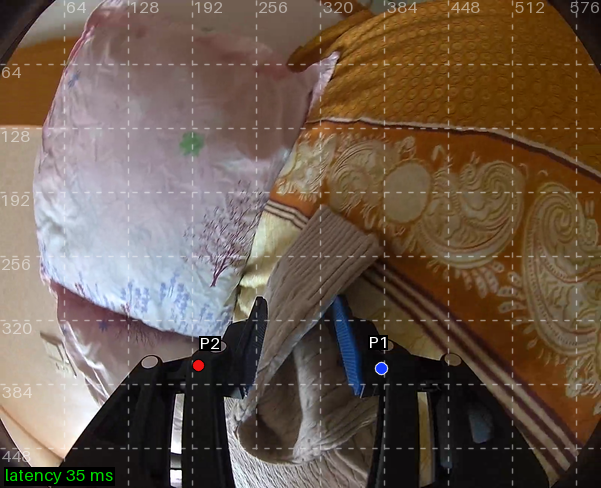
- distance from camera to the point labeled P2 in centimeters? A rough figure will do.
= 6
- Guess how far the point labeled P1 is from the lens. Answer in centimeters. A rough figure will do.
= 7
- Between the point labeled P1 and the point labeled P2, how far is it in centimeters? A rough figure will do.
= 6
